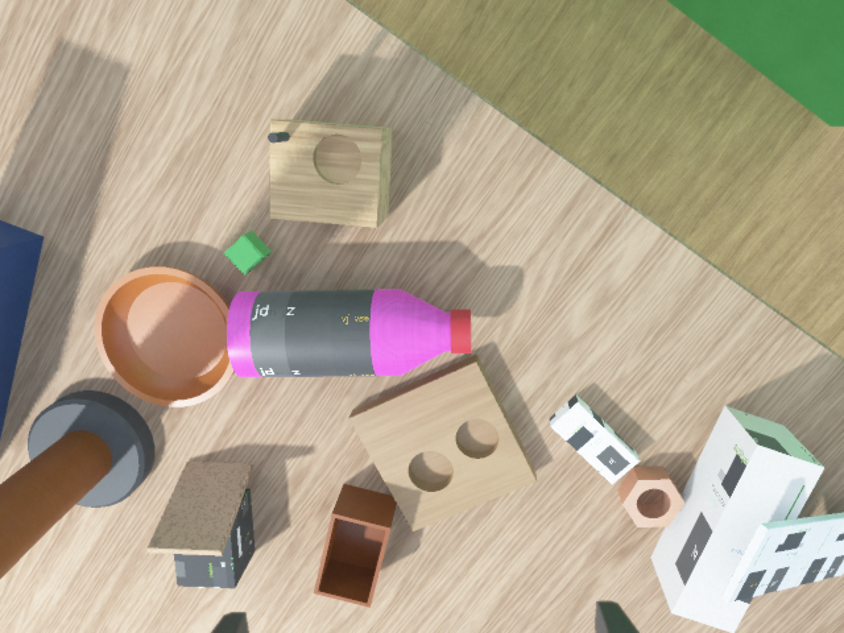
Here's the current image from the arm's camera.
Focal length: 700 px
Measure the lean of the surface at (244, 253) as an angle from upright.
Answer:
90°
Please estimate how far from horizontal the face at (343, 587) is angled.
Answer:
90°
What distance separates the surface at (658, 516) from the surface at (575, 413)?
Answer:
4.0 inches
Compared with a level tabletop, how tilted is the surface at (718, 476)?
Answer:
90°
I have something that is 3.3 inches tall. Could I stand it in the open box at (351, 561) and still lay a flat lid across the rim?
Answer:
no
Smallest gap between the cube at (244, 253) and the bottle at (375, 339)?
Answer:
0.4 inches
